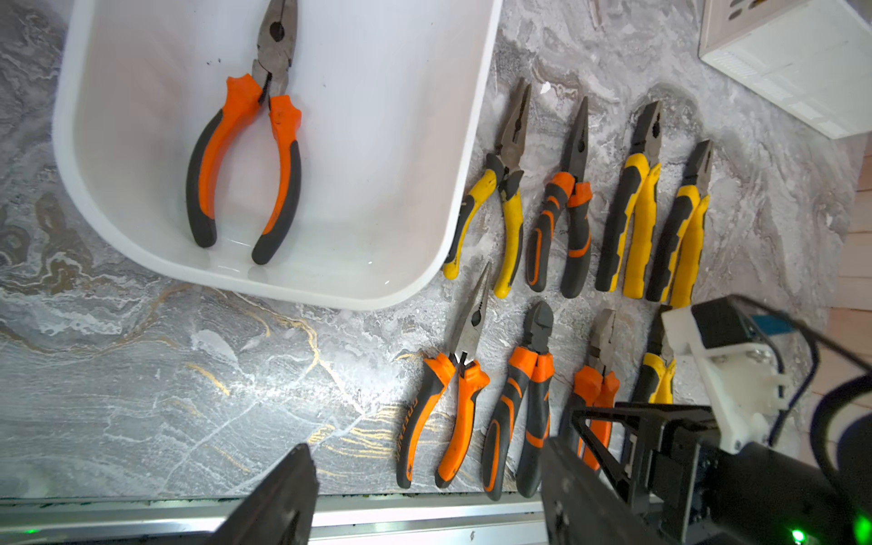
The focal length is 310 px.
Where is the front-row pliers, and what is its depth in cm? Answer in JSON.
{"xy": [458, 362], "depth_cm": 23.1}
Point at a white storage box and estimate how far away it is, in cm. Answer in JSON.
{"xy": [388, 71], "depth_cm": 21.0}
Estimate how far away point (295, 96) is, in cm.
19.3
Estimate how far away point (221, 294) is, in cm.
18.7
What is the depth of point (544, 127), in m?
0.260
